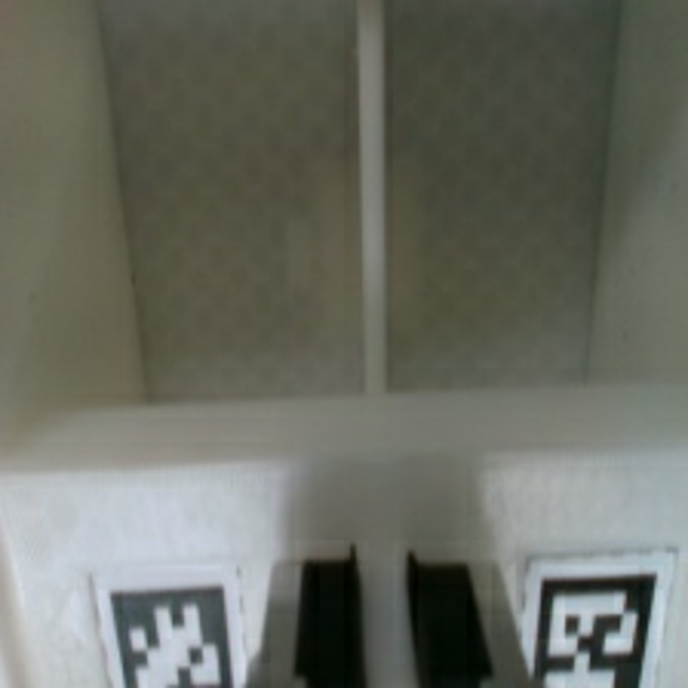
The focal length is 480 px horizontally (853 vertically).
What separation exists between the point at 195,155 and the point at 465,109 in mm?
68

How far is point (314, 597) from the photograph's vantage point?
0.230ft

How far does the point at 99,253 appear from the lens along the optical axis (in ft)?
0.33

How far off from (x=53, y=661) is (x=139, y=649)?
0.046 ft

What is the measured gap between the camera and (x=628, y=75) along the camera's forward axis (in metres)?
0.12

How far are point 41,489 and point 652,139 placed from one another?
0.13 meters

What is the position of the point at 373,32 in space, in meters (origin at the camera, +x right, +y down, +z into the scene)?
(0.006, -0.041, 0.116)

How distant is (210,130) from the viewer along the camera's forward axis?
0.402 feet

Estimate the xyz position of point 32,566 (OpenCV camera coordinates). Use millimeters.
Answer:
(-48, 20, 74)

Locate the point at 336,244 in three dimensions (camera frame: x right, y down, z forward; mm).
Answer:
(-3, -14, 128)

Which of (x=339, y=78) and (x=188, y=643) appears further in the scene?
(x=339, y=78)

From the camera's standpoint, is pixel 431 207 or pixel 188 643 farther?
pixel 431 207

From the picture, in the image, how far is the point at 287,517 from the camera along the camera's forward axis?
73 millimetres

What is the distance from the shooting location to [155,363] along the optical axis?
0.13m

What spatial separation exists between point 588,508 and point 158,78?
0.11 meters

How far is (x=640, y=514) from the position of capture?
0.241 ft

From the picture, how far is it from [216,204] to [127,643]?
68 mm

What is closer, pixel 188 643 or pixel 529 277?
pixel 188 643

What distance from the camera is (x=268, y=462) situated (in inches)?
2.80

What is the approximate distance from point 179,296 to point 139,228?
0.56 inches

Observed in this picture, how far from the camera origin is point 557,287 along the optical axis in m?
0.13
